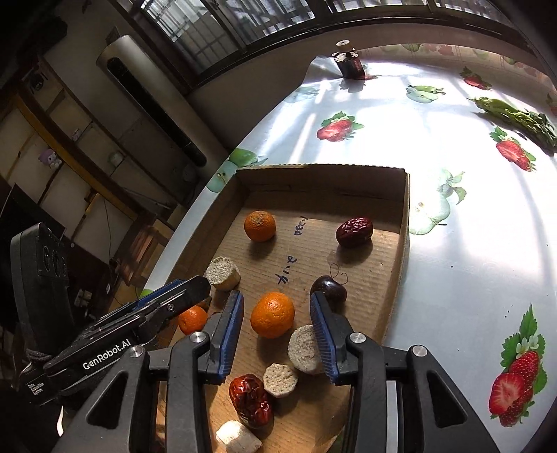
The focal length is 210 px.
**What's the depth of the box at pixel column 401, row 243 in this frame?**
Approximately 0.126 m.

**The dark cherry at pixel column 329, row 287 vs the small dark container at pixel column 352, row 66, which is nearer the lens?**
Pretty sure it's the dark cherry.

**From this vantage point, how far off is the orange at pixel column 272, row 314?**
Maybe 0.140 m.

